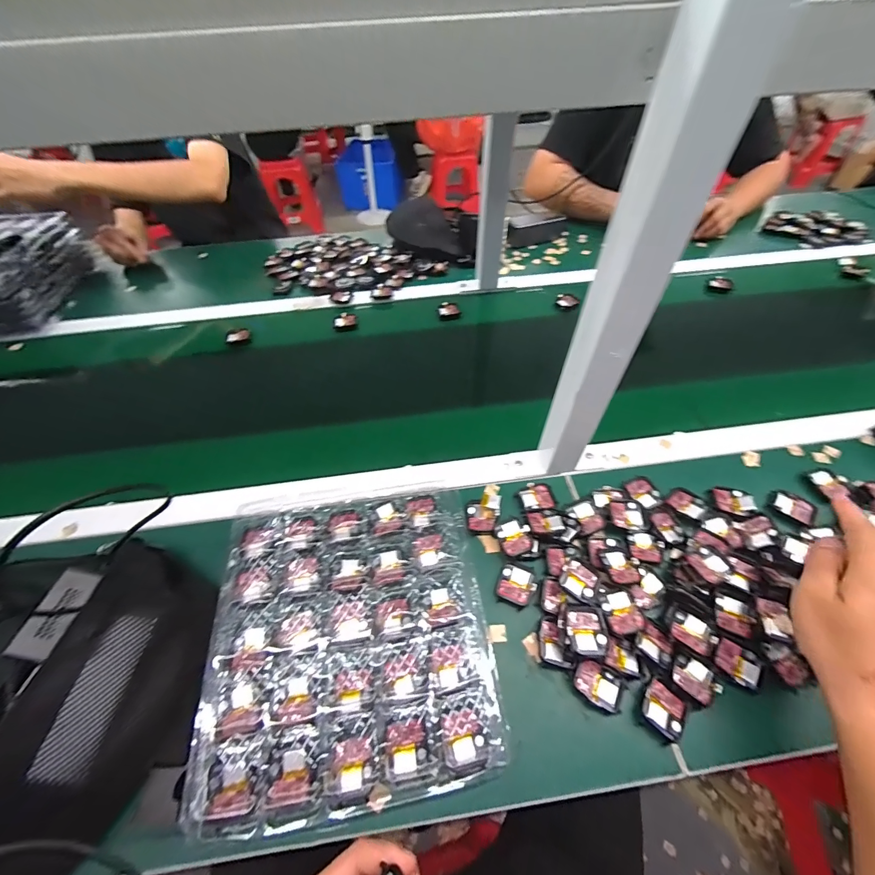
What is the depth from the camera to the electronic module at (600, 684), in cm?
34.8
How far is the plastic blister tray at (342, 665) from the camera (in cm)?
37.9
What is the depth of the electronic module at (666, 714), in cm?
33.3
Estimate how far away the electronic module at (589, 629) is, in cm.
36.2
